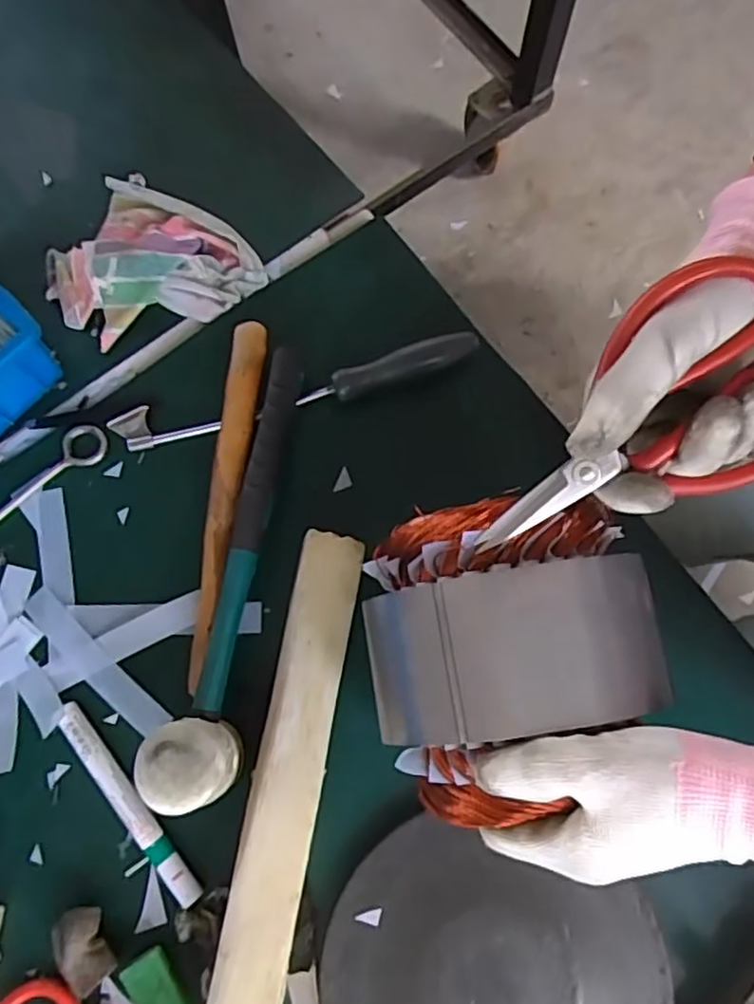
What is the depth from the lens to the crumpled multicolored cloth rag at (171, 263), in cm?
47.3
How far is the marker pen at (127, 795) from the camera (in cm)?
40.4
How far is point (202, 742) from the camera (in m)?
0.380
